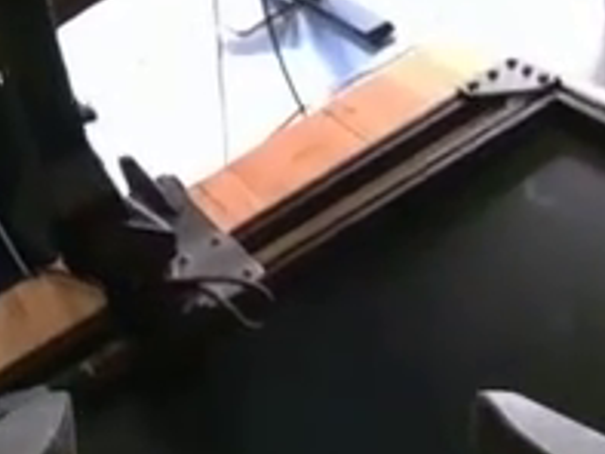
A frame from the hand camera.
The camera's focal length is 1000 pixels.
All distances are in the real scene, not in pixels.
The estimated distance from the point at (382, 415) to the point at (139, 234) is 20.5 centimeters.
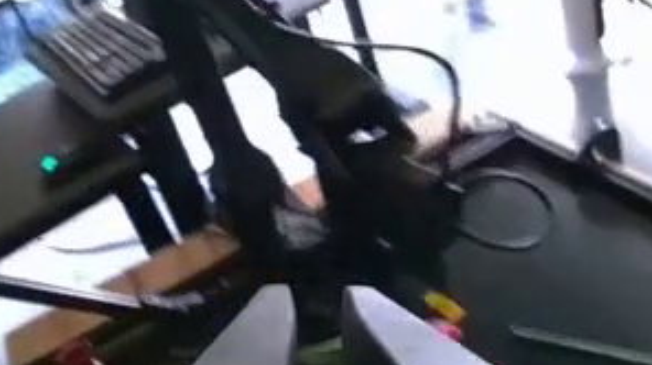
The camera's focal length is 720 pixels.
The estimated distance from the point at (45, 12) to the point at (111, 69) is 249.7 centimeters.
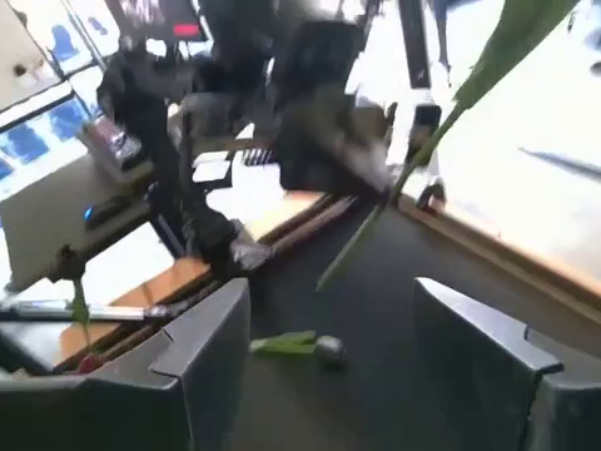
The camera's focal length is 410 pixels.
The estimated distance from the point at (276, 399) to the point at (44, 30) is 326.8 centimeters.
